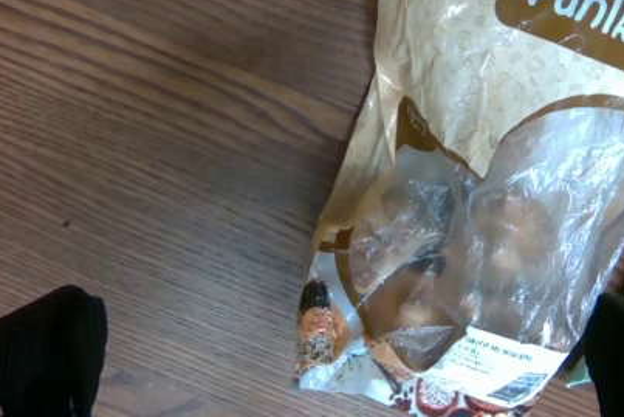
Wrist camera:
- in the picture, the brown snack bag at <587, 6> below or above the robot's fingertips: Above
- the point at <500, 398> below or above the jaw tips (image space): Below
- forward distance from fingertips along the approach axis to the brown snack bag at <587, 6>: 9.0 cm
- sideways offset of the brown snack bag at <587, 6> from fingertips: Right: 8.0 cm
